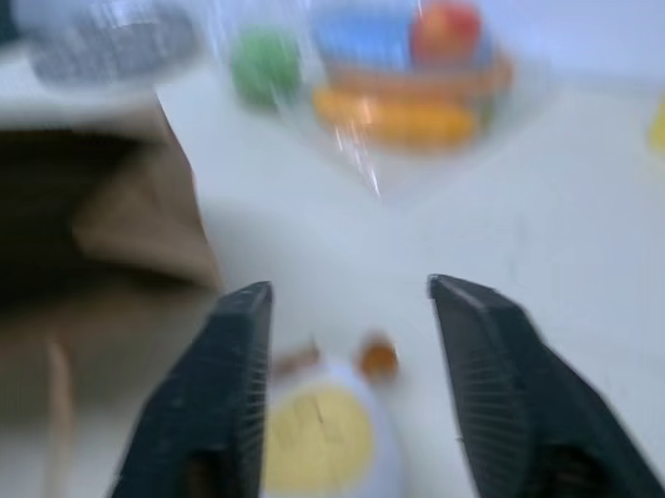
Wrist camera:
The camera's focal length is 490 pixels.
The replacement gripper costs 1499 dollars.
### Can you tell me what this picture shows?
A blurry view past two dark gripper fingers shows a pale surface with a brown open container, a white object with a yellow round patch, and a clear bag of colourful items.

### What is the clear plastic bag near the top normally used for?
Holding and carrying things

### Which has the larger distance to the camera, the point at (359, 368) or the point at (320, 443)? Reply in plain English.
That's the point at (359, 368).

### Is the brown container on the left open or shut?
The brown container is open.

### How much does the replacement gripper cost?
The replacement gripper costs 1499 dollars.

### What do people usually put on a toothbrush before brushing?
Toothpaste

